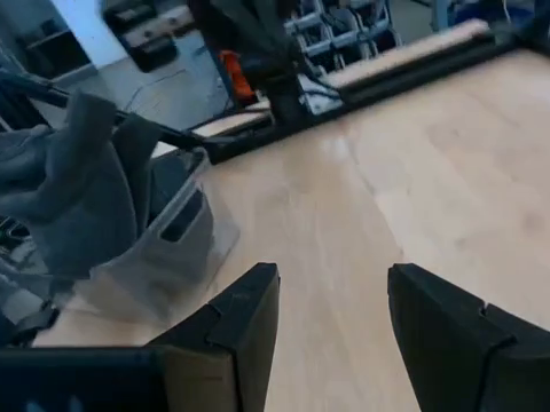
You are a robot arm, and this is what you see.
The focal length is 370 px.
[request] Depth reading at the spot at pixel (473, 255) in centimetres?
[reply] around 30.3 cm
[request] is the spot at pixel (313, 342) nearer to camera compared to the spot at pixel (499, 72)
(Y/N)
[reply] Y
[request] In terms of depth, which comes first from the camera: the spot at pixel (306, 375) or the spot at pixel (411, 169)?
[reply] the spot at pixel (306, 375)
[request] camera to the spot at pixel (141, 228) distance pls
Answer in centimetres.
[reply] around 38.9 cm
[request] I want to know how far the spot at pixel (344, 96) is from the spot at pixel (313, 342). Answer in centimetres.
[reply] around 42.3 cm
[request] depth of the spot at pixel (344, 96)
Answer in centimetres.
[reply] around 59.8 cm
